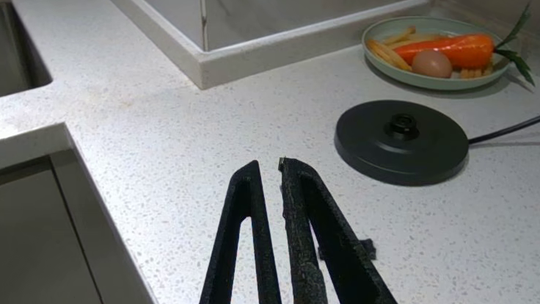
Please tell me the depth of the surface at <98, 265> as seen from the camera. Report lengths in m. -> 0.730
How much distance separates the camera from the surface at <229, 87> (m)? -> 0.624
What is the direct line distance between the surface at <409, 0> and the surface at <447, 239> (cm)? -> 46.2
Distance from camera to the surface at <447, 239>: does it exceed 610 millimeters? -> No
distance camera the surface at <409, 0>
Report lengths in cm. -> 76.0
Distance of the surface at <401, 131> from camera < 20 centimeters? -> No
